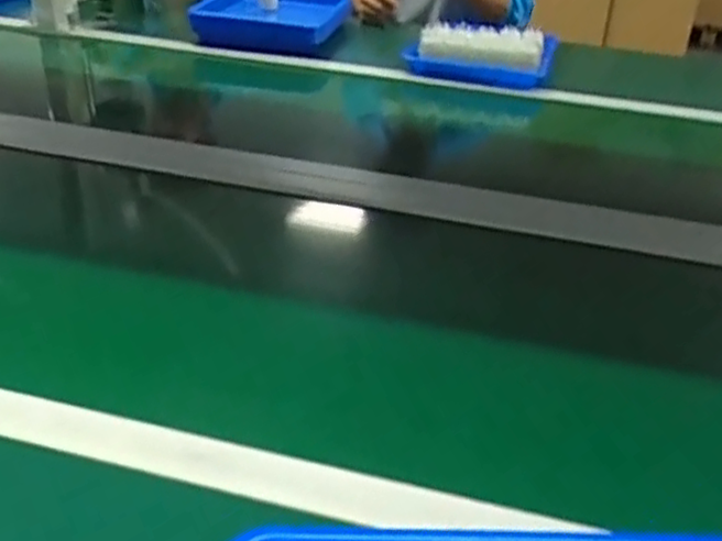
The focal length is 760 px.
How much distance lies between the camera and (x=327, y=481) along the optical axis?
490 millimetres

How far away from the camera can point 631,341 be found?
0.832 metres

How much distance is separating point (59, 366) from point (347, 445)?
291mm

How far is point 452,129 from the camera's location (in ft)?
6.640

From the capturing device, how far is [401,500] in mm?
475

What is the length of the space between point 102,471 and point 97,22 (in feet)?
4.325

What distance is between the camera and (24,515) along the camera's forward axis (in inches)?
18.08

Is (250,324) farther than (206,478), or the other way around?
(250,324)

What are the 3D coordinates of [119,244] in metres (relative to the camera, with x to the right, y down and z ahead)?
(-0.616, -0.066, 1.931)

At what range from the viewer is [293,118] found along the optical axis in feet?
7.644

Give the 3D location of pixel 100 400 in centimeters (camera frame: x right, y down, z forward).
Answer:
(-25.5, 12.8, 74.2)

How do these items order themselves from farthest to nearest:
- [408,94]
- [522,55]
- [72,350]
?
[408,94] → [522,55] → [72,350]

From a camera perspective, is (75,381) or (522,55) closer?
(75,381)

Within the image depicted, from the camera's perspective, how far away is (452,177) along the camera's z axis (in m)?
2.126

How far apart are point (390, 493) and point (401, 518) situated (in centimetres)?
2.2

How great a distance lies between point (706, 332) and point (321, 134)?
5.453ft

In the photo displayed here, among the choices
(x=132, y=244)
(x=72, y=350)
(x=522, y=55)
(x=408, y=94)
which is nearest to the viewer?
(x=72, y=350)

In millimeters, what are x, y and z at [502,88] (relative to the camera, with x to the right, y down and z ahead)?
(248, -319, 1326)

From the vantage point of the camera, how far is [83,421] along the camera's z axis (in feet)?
1.705

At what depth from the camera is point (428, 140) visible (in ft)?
6.857

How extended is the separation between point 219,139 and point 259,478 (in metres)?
2.114

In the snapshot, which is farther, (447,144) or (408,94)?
(447,144)

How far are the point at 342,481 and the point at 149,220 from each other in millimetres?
1487
